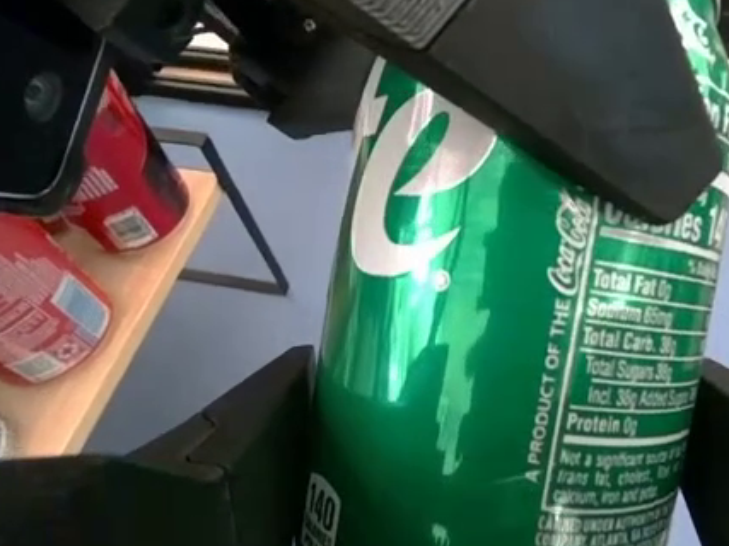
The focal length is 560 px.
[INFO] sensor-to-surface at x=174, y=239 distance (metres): 0.339
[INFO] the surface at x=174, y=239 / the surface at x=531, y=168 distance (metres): 0.301
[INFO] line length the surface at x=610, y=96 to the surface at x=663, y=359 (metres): 0.037
